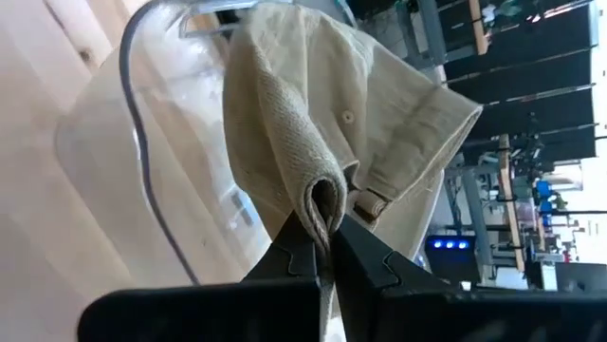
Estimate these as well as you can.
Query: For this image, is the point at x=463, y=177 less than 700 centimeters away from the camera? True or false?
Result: True
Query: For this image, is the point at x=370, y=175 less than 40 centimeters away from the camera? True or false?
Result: True
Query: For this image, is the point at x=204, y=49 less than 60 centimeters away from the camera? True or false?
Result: True
